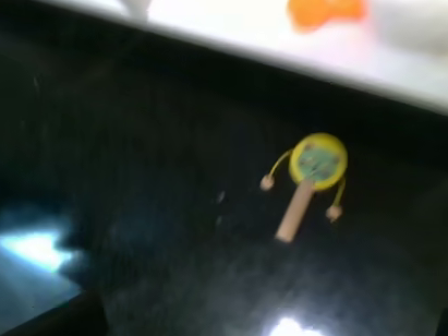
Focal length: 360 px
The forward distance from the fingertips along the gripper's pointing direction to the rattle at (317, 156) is 230 millimetres.
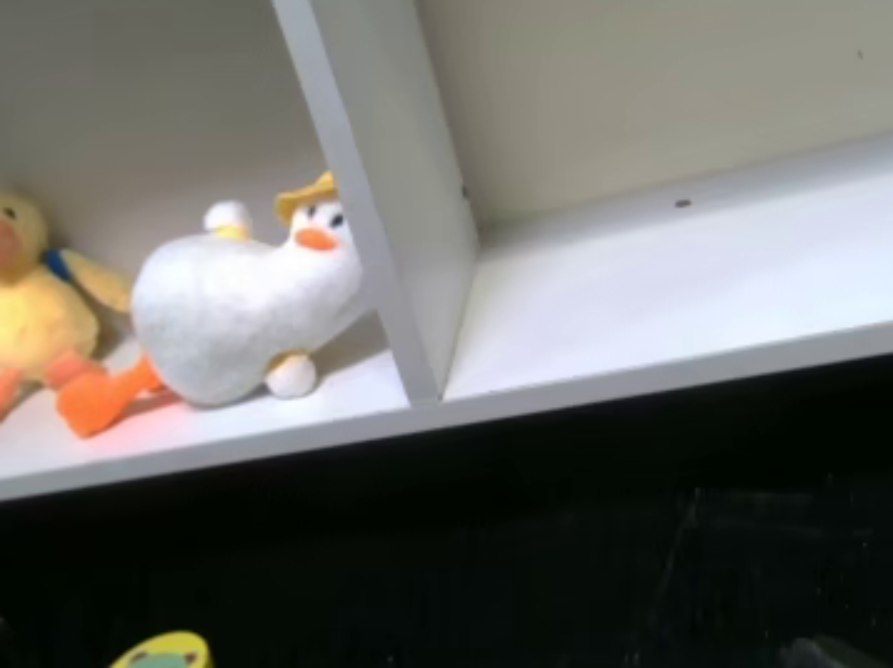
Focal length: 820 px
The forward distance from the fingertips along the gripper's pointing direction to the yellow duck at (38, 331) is 335 millimetres.
